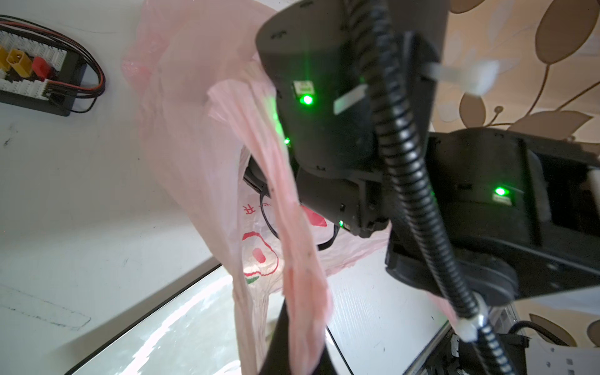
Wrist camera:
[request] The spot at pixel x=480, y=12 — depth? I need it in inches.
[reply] 20.7 inches
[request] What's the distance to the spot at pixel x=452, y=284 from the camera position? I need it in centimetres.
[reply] 8.2 centimetres
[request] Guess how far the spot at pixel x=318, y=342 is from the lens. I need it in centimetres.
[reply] 6.6 centimetres
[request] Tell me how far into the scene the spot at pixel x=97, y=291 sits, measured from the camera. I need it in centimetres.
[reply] 19.8 centimetres
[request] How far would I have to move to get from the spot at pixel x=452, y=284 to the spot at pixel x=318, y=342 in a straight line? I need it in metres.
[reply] 0.058 metres
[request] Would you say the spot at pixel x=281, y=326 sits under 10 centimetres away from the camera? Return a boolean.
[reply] True
